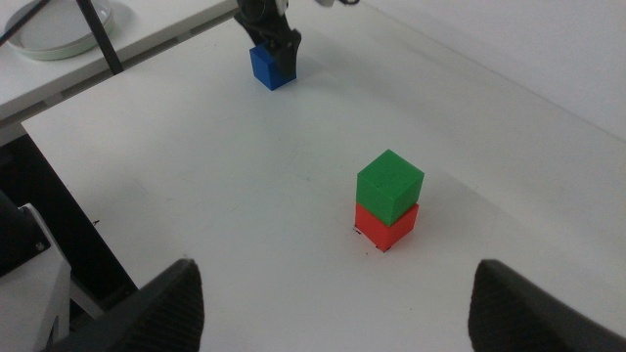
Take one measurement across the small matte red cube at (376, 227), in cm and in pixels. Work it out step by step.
Physical size ≈ 6.6 cm
Opposite edges: (356, 227), (413, 228)
Apparent size = √((413 - 356)² + (228 - 227)²) = 57 px
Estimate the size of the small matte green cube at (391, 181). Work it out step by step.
Physical size ≈ 6.7 cm
Opposite edges: (369, 210), (407, 162)
Apparent size = √((407 - 369)² + (210 - 162)²) = 61 px
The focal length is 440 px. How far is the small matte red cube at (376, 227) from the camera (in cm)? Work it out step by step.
Distance from the camera = focal length × physical size / apparent size = 440 × 6.6 / 57 = 50.9 cm
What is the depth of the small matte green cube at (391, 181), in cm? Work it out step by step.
Distance from the camera = focal length × physical size / apparent size = 440 × 6.7 / 61 = 48.3 cm
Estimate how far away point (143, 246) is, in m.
0.536
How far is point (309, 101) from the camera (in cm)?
67.8
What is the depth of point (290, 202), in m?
0.566
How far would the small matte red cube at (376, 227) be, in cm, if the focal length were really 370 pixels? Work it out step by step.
Distance from the camera = focal length × physical size / apparent size = 370 × 6.6 / 57 = 42.8 cm
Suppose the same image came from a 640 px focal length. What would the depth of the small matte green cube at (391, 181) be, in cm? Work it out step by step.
Distance from the camera = focal length × physical size / apparent size = 640 × 6.7 / 61 = 70.3 cm
